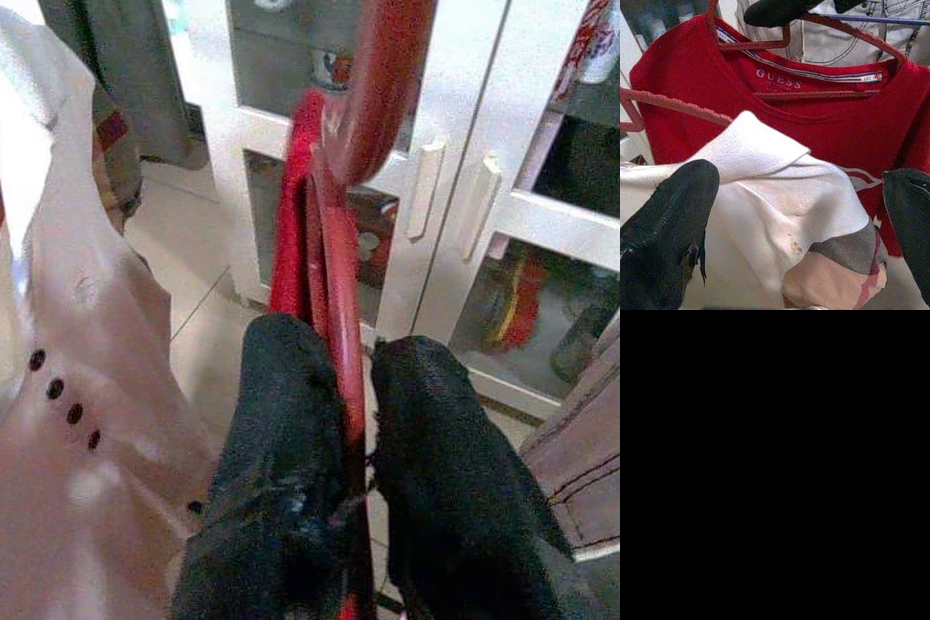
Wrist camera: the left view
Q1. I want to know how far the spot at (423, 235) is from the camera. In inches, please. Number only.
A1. 27.3

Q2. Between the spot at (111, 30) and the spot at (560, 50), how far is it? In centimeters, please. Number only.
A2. 89.1

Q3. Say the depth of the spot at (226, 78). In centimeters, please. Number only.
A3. 66.6

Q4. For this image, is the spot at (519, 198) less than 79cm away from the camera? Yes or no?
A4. yes

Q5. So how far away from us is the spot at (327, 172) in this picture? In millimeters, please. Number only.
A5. 98

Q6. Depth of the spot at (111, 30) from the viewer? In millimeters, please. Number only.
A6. 1030

